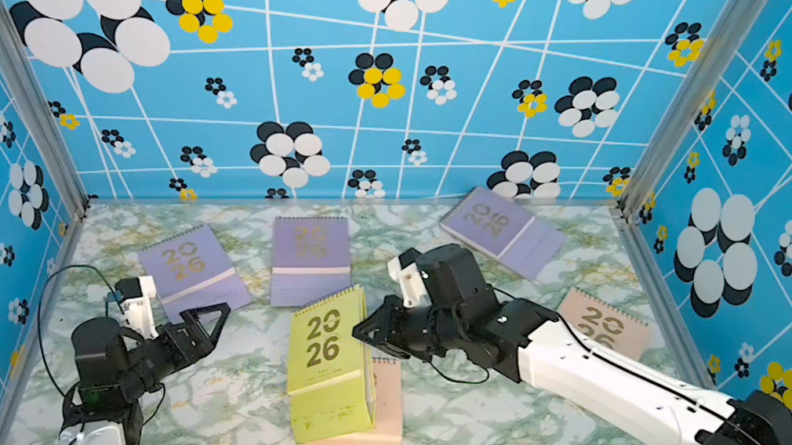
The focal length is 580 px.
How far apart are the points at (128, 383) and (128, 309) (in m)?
0.105
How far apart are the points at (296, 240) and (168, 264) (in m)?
0.254
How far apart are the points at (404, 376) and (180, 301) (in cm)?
42.7
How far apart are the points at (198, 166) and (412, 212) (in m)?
0.461
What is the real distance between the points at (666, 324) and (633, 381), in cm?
64.9
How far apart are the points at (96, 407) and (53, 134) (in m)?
0.636
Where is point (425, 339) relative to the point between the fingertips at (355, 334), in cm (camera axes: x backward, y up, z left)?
11.5, 0.9, -7.9
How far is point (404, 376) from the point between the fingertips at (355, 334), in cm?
18.7
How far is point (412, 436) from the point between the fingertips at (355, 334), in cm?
21.2
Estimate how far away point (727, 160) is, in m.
0.985
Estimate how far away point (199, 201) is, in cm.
126.2
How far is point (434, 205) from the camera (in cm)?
124.1
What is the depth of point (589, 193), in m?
1.252
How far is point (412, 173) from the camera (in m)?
1.216
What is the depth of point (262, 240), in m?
1.165
